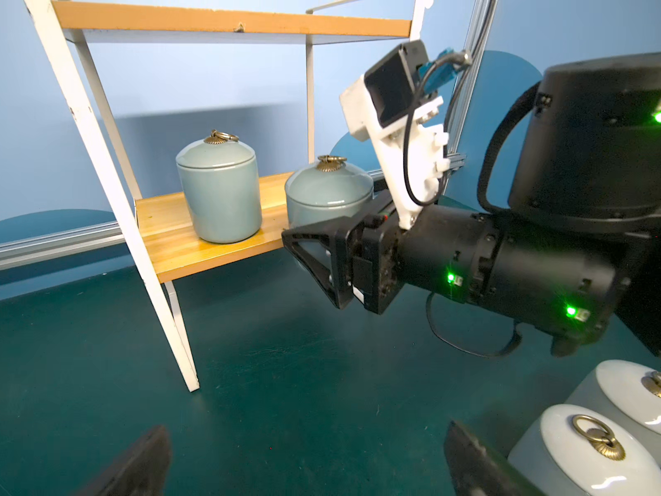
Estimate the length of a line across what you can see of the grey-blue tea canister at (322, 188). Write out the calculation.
True size ≈ 7.1 cm
Edges: (286, 196), (372, 178)
Apparent size = √((372 - 286)² + (196 - 178)²) = 88 px
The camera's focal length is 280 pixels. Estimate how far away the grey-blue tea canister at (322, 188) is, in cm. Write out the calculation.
Distance = focal length × true size / apparent size = 280 × 7.1 / 88 = 22.6 cm
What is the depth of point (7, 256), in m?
0.433
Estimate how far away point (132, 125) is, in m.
0.467
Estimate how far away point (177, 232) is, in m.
0.305
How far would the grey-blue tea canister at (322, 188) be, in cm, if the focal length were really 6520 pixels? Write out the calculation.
Distance = focal length × true size / apparent size = 6520 × 7.1 / 88 = 526.0 cm
